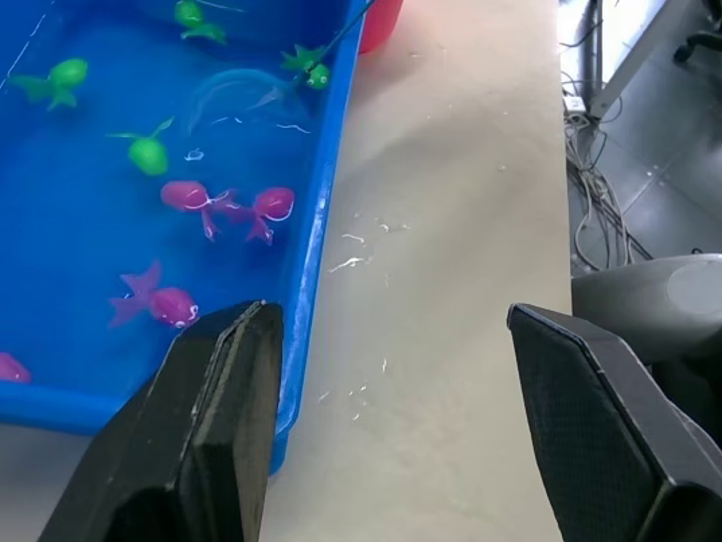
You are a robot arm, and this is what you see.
From the viewpoint of this shot, is the spot at pixel (395,112) under 10 inches away? -> no
Q: distance between the spot at pixel (395,112) and the spot at pixel (163,250) in inches? A rough figure will do. -> The distance separating the spot at pixel (395,112) and the spot at pixel (163,250) is roughly 8 inches.
Say the depth of the spot at pixel (163,250). Report lengths in inches. A rough figure will do. -> Judging by eye, the spot at pixel (163,250) is 10 inches from the camera.
Kindly provide the distance between the spot at pixel (174,379) and the spot at pixel (288,198). Report lengths in inches. A rough figure will do. -> Measured in 3D, the distance from the spot at pixel (174,379) to the spot at pixel (288,198) is 9 inches.
How far back from the lens is the spot at pixel (416,381) in inches? A rough figure will do. -> The spot at pixel (416,381) is at a depth of 11 inches.
Camera distance of the spot at pixel (342,296) in inches? A rough figure will do. -> The spot at pixel (342,296) sits 11 inches from the camera.
How far are the spot at pixel (159,264) and the spot at pixel (342,296) from each other in inches? A rough figure will do. -> The spot at pixel (159,264) and the spot at pixel (342,296) are 4 inches apart.
Compute the depth of the spot at pixel (288,198) in camera coordinates. Report lengths in inches. A rough figure will do. -> From the viewpoint of this photo, the spot at pixel (288,198) is 12 inches away.
